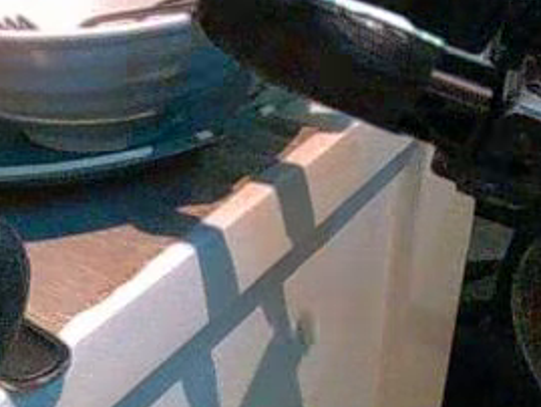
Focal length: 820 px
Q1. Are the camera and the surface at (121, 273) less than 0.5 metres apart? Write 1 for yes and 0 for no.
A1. 1

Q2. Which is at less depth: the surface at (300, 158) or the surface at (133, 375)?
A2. surface at (133, 375)

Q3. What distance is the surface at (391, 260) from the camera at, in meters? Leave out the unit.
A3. 0.451

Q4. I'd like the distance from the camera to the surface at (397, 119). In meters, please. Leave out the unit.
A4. 0.189

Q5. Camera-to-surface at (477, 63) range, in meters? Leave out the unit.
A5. 0.182

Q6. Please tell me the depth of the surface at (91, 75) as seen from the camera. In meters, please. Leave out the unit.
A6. 0.243

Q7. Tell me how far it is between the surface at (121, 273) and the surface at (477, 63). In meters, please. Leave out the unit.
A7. 0.123

